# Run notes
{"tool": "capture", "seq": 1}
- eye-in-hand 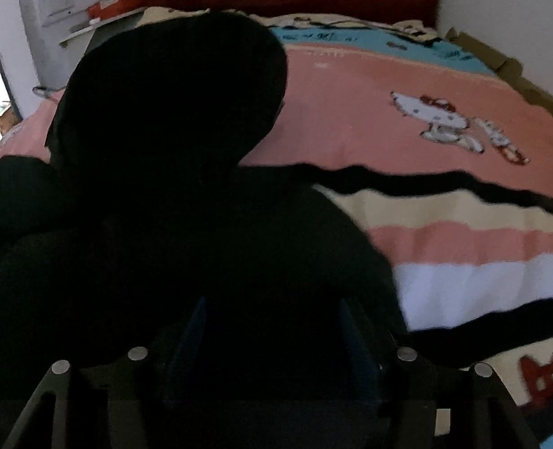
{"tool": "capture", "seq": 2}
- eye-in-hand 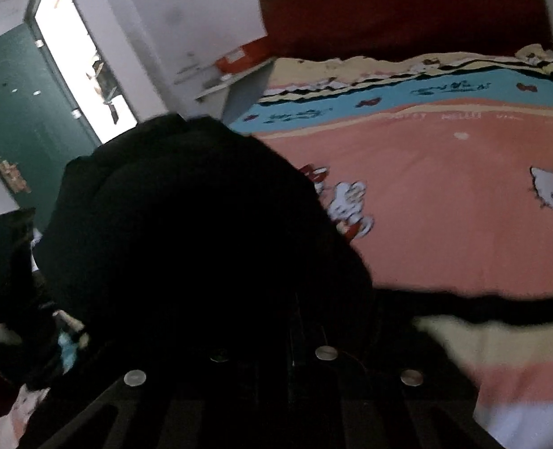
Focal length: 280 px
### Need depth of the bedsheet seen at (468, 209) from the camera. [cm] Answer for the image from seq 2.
33.7 centimetres

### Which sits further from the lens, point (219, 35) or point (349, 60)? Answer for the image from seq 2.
point (219, 35)

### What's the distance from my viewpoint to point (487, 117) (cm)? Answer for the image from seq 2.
48.3 centimetres

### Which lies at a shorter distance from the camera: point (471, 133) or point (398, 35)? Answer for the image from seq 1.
point (471, 133)

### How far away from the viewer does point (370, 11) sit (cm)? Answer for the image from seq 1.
96.9 centimetres

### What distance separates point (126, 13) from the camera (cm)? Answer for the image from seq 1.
91.6 centimetres

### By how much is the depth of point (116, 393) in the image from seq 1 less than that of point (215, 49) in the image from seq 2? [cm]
126.3 centimetres

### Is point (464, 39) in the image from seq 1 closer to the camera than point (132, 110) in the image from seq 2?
yes

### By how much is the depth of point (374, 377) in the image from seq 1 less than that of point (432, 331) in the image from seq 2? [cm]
17.1 centimetres

